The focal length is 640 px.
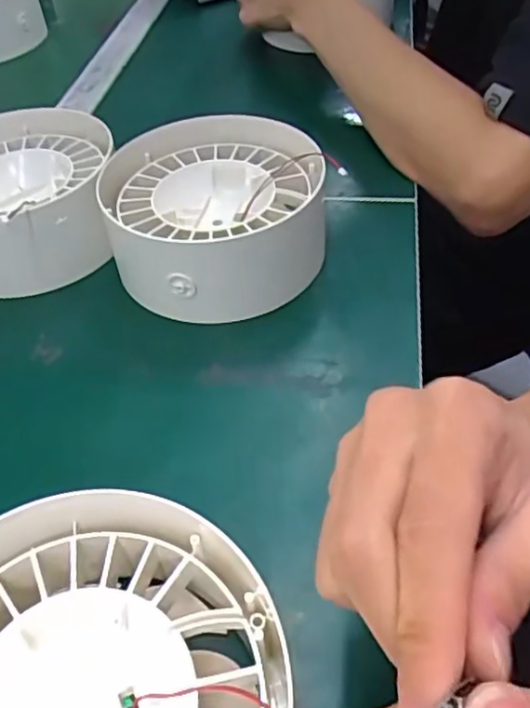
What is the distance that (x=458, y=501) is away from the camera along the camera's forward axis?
0.166 metres

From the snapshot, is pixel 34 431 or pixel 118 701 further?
pixel 34 431

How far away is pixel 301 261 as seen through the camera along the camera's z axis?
38.4cm

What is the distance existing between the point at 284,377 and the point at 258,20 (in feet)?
1.352

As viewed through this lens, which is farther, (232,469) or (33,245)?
(33,245)

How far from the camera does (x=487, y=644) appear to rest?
151 millimetres

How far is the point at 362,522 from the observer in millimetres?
168

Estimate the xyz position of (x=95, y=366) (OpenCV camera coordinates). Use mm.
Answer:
(-99, 7, 369)

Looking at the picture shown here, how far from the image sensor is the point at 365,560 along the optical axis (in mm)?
165

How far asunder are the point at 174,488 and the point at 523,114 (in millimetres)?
332

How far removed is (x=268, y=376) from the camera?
0.360 meters

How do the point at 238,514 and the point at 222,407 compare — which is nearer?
the point at 238,514

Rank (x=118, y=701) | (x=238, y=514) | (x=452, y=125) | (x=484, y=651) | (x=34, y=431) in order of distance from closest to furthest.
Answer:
1. (x=484, y=651)
2. (x=118, y=701)
3. (x=238, y=514)
4. (x=34, y=431)
5. (x=452, y=125)

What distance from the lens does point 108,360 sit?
14.58 inches

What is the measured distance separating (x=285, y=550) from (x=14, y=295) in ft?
0.824

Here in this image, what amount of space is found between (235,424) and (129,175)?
0.200m

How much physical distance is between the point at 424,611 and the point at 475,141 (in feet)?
1.159

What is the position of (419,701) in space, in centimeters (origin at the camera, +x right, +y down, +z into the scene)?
(3.4, 7.7, 14.7)

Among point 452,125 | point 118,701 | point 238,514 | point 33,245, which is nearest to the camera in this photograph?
point 118,701

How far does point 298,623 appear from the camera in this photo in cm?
27.3

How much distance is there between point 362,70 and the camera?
1.604ft

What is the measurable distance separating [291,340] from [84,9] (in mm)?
773

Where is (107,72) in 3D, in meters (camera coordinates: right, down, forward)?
(-0.164, -0.293, 0.646)
